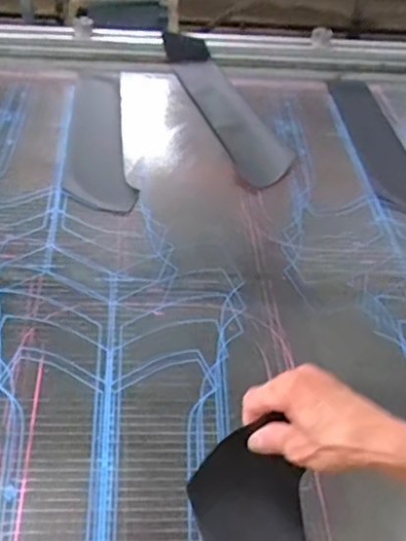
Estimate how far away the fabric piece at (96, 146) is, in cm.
100.5
